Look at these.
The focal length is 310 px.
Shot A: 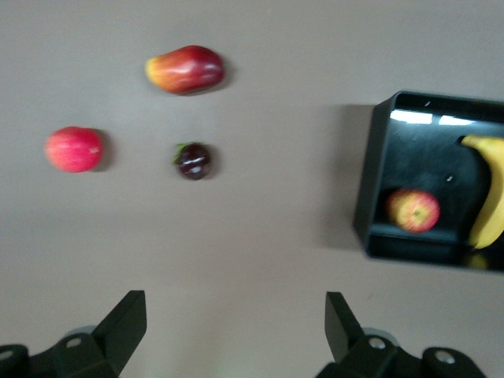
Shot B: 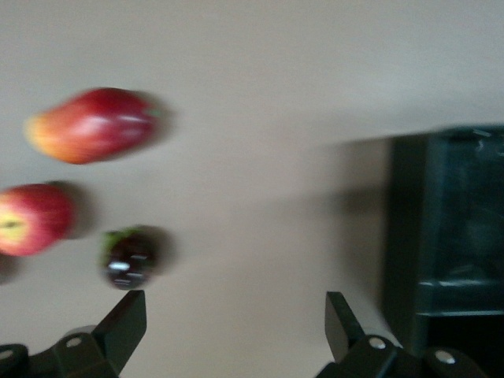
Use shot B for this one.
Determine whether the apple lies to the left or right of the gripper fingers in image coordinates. left
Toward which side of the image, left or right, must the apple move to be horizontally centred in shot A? left
